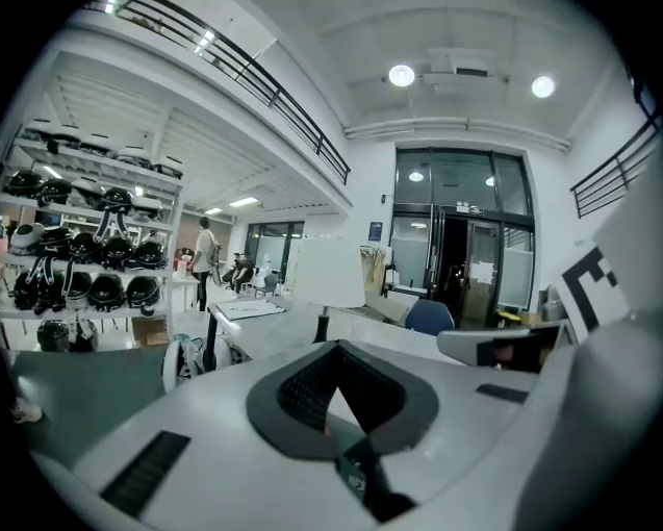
How far does the spot at pixel (276, 238) lie from the point of view of this shot in meters?

5.32 meters

The distant lamp @ (329, 273) nearer to the lens than the spot at pixel (399, 255)?

Yes

Is the separation between the spot at pixel (379, 251) and the camera under 1 meter?

No

Guess how far the spot at pixel (392, 272) is from the lens. [meters]

3.02 meters

distance camera the spot at pixel (387, 197)
[meters]

3.45 meters

